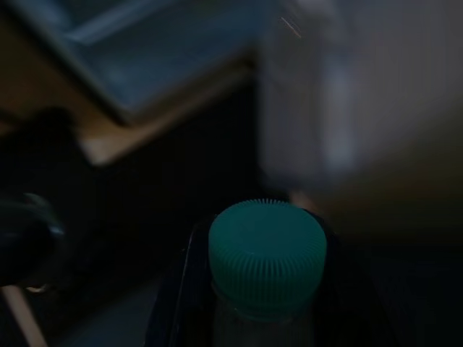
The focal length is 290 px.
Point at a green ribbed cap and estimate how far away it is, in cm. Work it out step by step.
Location: (268, 245)
Edge pixels: (209, 259), (324, 259)
Apparent span = 324 - 209 = 115 px
True span: about 2.6 cm
Depth = focal length * true span / apparent span = 290 * 2.6 / 115 = 6.6 cm
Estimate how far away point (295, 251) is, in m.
0.063
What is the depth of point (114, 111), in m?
0.659
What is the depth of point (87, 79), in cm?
52.6
